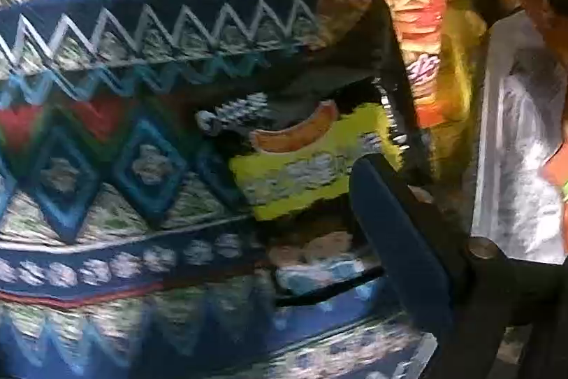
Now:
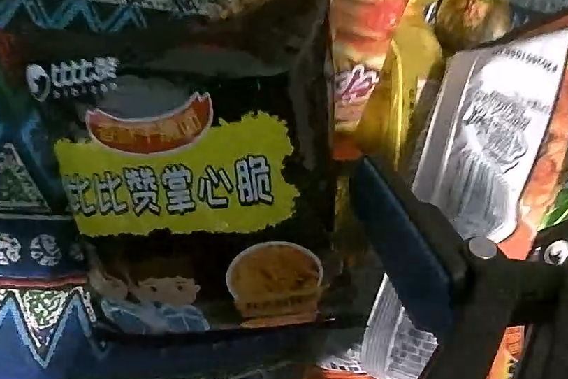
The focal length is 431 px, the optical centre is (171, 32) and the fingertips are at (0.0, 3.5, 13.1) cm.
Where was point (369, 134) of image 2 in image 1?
[444, 101]
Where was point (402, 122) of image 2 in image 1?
[466, 85]
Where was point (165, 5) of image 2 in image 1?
[276, 45]
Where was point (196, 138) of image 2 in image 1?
[328, 130]
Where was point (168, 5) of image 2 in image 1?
[279, 45]
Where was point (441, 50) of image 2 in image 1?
[484, 23]
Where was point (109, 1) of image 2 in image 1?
[237, 52]
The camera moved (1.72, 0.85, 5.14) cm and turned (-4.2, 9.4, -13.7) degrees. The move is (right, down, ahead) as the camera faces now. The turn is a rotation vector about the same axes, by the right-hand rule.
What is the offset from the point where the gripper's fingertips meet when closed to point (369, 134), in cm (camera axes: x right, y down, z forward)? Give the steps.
Same point in image 1: (444, 101)
Lens distortion: too large to triangulate
Depth ≈ 14.8 cm
Right of the camera ≈ 7.6 cm
Down from the camera ≈ 3.9 cm
Offset = (right, down, depth) − fingertips = (7.6, 3.9, 14.8) − (0.0, 3.5, 13.1) = (7.6, 0.4, 1.7) cm
Would closing now pinch that exact spot? no
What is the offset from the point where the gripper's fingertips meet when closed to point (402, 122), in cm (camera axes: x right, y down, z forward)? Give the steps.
Same point in image 1: (466, 85)
Lens distortion: too large to triangulate
Depth ≈ 13.9 cm
Right of the camera ≈ 8.5 cm
Down from the camera ≈ 3.3 cm
Offset = (right, down, depth) − fingertips = (8.5, 3.3, 13.9) − (0.0, 3.5, 13.1) = (8.5, -0.2, 0.8) cm
Would closing now pinch that exact spot? no
